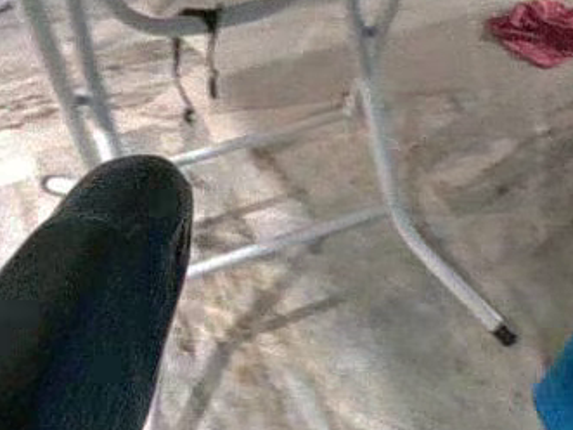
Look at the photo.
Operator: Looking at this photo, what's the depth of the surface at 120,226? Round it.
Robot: Somewhere near 3 in.
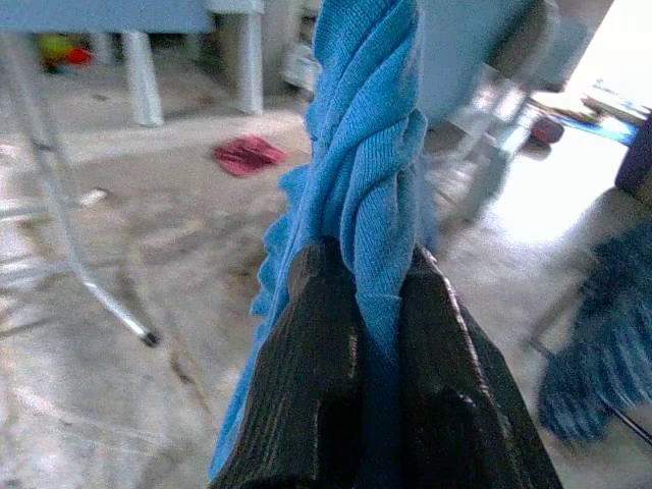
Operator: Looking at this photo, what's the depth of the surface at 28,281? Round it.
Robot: Somewhere near 36 in.
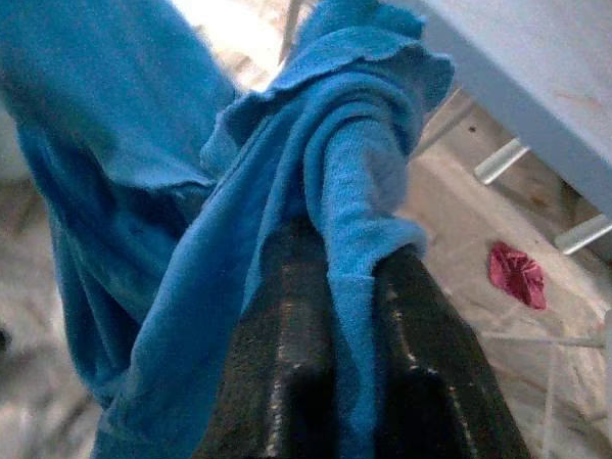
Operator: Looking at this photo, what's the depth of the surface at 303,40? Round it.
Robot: Somewhere near 4 in.
